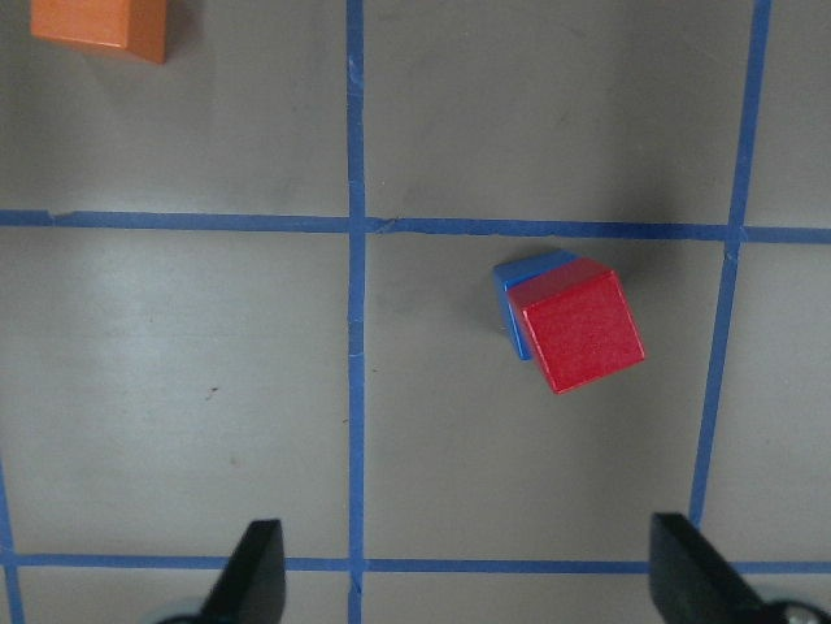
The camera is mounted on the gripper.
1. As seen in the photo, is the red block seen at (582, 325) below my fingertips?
no
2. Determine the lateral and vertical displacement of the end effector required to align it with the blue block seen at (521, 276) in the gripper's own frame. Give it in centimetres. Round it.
right: 5 and up: 6
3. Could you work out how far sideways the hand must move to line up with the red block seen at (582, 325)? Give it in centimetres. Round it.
right: 7
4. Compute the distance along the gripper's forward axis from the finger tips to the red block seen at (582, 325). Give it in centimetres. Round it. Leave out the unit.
14
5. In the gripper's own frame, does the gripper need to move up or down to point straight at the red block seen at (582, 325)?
up
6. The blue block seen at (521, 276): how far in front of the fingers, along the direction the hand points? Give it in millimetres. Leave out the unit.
186
